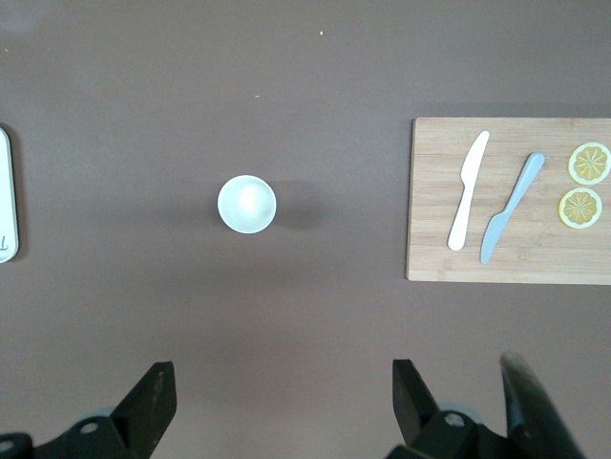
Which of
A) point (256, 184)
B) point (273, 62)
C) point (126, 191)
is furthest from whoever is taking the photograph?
point (126, 191)

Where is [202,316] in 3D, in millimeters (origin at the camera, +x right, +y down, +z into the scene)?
(-168, 136, 591)

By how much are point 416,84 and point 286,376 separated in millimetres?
489

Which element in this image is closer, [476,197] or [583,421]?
[476,197]

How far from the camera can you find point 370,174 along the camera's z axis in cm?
54.8

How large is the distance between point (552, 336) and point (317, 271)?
377mm

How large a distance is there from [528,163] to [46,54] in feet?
2.366

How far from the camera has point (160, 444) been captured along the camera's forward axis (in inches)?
24.67

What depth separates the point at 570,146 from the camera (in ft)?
1.681

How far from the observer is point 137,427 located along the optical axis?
0.383 feet

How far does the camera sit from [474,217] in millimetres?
533

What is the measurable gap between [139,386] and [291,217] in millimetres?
444

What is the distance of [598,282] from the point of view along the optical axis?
0.537 meters

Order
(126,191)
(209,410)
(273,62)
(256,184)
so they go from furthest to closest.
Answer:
1. (209,410)
2. (126,191)
3. (273,62)
4. (256,184)

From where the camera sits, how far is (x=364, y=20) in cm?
51.7

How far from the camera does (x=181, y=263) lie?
582 millimetres

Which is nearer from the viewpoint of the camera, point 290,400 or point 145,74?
point 145,74

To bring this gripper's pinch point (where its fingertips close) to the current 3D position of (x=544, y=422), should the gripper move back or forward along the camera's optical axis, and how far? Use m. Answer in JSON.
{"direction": "back", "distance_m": 0.067}

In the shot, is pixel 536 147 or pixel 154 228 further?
pixel 154 228

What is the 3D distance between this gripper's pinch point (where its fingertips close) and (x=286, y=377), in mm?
470

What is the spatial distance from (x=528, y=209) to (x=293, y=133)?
357mm

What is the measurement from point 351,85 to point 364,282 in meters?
0.292

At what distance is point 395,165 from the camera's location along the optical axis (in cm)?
54.4

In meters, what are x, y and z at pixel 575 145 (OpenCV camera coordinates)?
(0.374, -0.119, 0.512)

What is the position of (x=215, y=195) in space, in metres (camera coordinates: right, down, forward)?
(-0.141, -0.054, 0.564)

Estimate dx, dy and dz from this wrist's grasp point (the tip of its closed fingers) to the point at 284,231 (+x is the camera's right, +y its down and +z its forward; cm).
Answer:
(-2.4, -5.8, 40.3)

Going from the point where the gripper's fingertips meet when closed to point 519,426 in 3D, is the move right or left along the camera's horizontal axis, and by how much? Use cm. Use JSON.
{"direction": "right", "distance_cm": 6.8}
